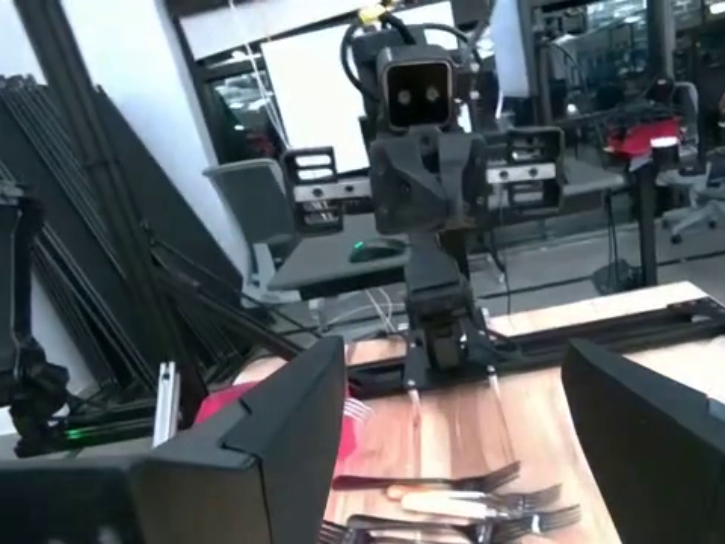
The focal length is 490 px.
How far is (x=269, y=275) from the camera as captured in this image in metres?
2.341

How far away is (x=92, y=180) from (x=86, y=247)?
7.877 feet

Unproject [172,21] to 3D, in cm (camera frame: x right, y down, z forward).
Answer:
(-127.6, -170.1, 346.4)

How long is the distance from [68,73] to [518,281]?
9.312 ft

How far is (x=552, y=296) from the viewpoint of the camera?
2759 mm

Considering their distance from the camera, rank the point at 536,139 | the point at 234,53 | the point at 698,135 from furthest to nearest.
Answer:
the point at 234,53, the point at 698,135, the point at 536,139

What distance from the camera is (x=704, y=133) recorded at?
6.113 feet

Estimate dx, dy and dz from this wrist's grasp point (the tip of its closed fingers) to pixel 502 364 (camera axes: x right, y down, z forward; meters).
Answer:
(0.166, 0.107, 0.535)

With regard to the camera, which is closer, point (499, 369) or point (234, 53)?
point (499, 369)

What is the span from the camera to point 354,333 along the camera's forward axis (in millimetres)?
2853

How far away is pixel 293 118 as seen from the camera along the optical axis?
122.26 inches

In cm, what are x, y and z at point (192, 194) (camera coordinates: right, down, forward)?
(-112.2, -52.2, 341.6)

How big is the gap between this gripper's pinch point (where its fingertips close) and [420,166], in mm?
202

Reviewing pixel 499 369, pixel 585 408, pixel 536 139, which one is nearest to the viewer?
pixel 585 408

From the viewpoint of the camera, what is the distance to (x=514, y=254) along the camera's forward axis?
11.739ft

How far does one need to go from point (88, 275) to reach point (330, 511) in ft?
8.543

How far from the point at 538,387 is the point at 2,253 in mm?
718

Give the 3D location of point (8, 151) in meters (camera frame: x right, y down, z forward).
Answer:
(-1.716, -0.587, 2.583)

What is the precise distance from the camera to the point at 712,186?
3.002m

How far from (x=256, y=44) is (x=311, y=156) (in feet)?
11.148

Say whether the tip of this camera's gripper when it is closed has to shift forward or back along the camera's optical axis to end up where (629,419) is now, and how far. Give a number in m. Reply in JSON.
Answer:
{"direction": "back", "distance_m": 0.033}

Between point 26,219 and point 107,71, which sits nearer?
point 26,219

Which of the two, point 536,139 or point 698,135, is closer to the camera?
point 536,139

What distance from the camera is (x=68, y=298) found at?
2.757 m

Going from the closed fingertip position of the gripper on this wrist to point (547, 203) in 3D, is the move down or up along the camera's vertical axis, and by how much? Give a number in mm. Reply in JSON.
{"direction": "up", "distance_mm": 66}

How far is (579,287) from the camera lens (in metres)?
2.773

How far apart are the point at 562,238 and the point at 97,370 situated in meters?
3.195
